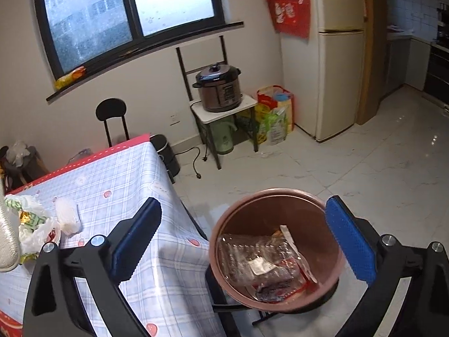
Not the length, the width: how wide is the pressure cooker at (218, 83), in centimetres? around 26.0cm
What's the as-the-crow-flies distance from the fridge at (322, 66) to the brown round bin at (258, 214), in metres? around 1.098m
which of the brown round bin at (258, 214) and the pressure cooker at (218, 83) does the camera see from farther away the pressure cooker
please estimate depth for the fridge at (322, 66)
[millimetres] around 1190mm
